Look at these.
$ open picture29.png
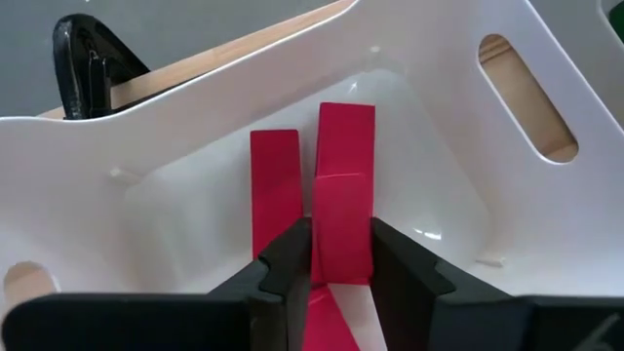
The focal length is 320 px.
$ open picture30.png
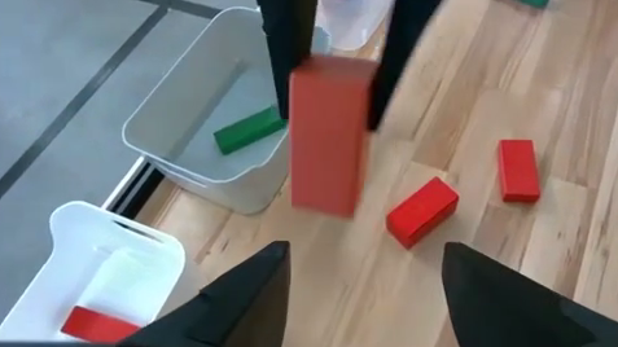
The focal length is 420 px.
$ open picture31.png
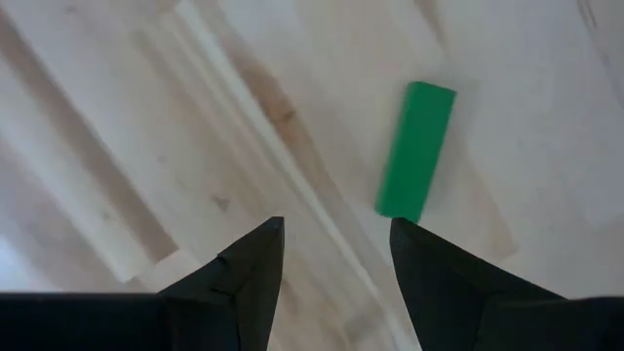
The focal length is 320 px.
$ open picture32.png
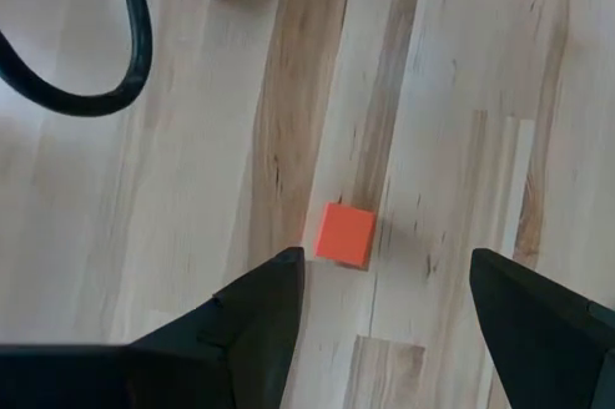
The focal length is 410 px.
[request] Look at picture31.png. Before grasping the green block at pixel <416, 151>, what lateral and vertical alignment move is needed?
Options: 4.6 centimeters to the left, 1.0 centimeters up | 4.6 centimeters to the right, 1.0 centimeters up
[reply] 4.6 centimeters to the right, 1.0 centimeters up
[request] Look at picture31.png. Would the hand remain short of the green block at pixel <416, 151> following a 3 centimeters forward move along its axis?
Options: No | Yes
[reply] Yes
